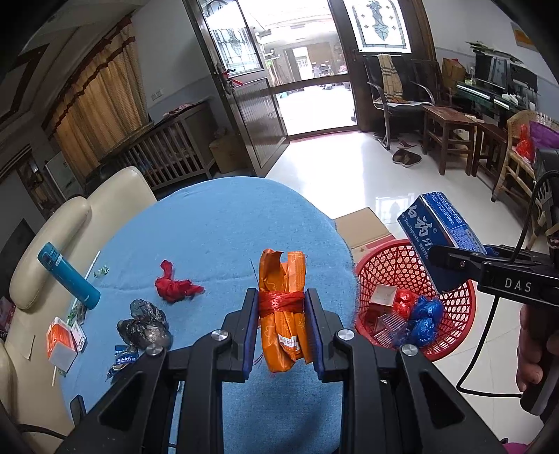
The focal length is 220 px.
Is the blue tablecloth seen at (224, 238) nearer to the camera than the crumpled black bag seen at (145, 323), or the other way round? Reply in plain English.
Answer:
The closer one is the crumpled black bag.
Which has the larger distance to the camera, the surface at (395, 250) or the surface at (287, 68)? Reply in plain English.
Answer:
It's the surface at (287, 68).
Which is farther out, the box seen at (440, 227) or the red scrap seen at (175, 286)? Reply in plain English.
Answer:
My answer is the red scrap.
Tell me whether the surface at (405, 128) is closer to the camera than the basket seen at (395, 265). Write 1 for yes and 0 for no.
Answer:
0
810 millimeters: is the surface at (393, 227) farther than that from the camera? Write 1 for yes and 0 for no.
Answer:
1
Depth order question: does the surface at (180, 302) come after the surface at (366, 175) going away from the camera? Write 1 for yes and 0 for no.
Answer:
0
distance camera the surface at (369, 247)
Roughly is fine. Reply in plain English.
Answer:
539 millimeters.
